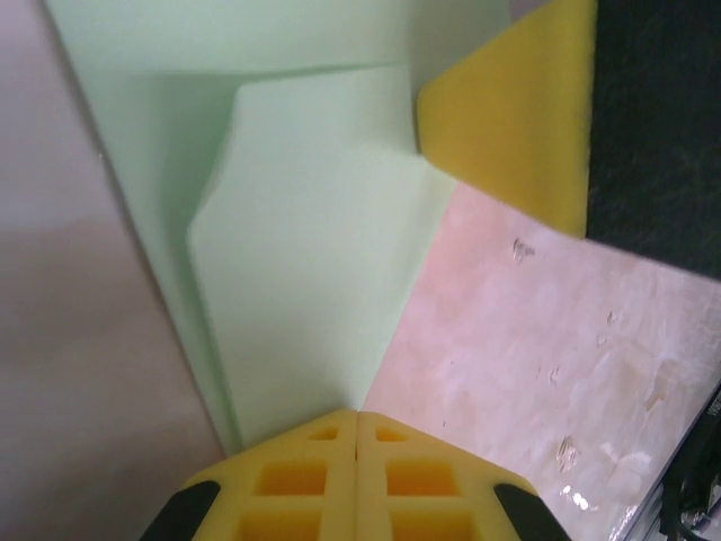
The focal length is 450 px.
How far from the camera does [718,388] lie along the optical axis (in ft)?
1.104

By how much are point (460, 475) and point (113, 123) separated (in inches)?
2.76

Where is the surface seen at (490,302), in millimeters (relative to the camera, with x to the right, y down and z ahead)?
(38, 8, 122)

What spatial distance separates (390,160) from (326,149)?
0.052ft

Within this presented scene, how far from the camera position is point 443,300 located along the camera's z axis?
10.8 cm

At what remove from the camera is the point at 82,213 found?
0.190 ft

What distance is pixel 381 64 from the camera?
0.275 feet

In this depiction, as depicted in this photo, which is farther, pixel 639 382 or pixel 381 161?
pixel 639 382

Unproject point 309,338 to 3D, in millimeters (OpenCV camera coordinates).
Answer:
(-8, 12, 84)

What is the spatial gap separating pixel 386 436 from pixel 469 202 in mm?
59

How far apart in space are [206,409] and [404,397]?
0.161 ft

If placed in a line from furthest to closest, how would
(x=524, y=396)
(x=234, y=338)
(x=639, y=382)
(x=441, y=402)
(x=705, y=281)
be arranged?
(x=705, y=281)
(x=639, y=382)
(x=524, y=396)
(x=441, y=402)
(x=234, y=338)

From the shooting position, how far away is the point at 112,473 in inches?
2.61

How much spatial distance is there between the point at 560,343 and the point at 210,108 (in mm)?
137

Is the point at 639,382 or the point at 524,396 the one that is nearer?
the point at 524,396

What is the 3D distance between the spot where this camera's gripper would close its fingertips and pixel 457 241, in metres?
0.051

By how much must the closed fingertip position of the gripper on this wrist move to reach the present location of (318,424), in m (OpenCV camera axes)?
(-0.007, -0.006, -0.010)

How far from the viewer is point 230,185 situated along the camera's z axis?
70 millimetres

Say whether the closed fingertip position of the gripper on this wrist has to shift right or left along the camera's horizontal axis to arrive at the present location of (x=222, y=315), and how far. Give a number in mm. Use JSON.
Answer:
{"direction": "left", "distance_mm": 22}

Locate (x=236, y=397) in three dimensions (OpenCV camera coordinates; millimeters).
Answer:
(-20, 21, 77)

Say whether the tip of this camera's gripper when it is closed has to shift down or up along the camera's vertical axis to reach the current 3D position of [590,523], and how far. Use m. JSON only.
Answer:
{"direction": "down", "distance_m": 0.085}

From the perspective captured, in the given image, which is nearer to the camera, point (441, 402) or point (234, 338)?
point (234, 338)

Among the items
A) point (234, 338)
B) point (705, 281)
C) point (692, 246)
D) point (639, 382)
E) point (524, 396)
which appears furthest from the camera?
point (705, 281)

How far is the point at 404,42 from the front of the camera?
0.087 metres

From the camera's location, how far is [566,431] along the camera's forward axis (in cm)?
17.0

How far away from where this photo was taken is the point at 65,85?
5.4 cm
